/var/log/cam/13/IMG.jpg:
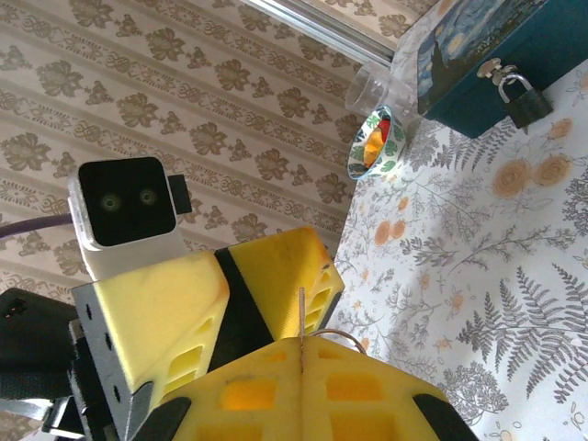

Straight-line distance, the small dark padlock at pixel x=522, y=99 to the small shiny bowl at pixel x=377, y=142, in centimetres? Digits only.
23.8

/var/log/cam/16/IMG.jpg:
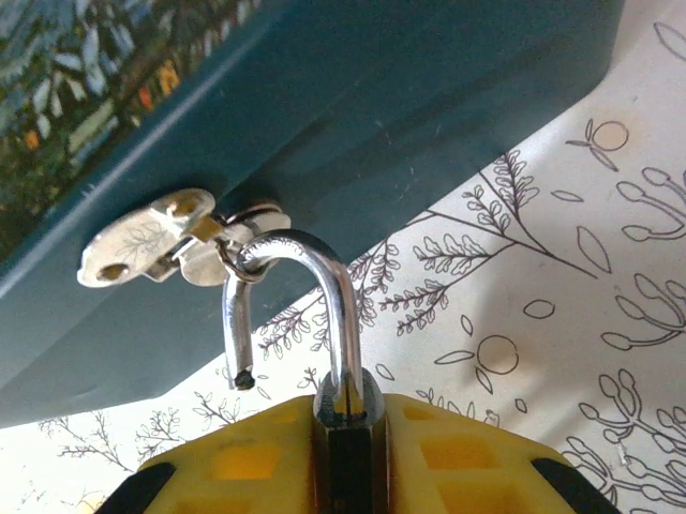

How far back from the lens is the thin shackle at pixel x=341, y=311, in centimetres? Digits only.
6.9

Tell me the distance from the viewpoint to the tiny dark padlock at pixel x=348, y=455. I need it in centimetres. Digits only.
6.9

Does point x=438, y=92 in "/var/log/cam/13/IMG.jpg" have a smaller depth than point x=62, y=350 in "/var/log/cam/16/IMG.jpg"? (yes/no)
No.

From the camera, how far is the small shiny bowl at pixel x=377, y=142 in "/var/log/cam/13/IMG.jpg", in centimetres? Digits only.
55.3

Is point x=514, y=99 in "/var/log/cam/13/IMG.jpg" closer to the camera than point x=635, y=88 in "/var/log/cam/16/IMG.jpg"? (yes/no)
No.

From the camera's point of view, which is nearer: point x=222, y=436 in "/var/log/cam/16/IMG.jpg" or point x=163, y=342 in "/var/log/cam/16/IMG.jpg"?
point x=222, y=436 in "/var/log/cam/16/IMG.jpg"

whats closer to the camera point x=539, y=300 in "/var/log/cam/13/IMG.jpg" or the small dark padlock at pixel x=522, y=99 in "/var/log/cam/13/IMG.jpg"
point x=539, y=300 in "/var/log/cam/13/IMG.jpg"

